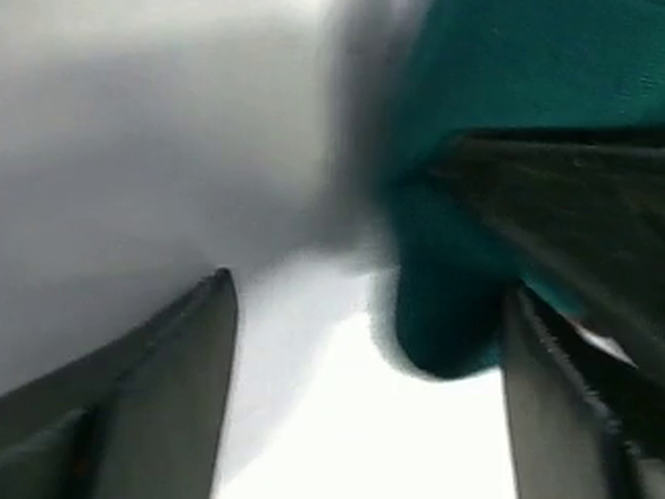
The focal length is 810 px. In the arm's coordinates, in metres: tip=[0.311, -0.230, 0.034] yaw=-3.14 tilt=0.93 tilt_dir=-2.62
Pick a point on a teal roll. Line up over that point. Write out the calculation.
Teal roll: at (559, 97)
Where the gripper would land: (279, 251)
Error right in the picture ≈ 0.018 m
Error up in the picture ≈ 0.040 m
Picture right, in the arm's axes = (cos(yaw), sin(yaw)) = (cos(-3.14), sin(-3.14)) = (-1.000, -0.002)
Picture up, in the arm's axes = (-sin(yaw), cos(yaw)) = (0.002, -1.000)
Move = error right × picture right + error up × picture up = 0.018 × (-1.000, -0.002) + 0.040 × (0.002, -1.000) = (-0.018, -0.040) m
Target = tip + move = (0.311, -0.230) + (-0.018, -0.040) = (0.293, -0.270) m
Distance to move = √((-0.018)² + (-0.040)²) = 0.044 m
Lined up before moving (within 0.02 m)? 0.044 ≥ 0.02, so no
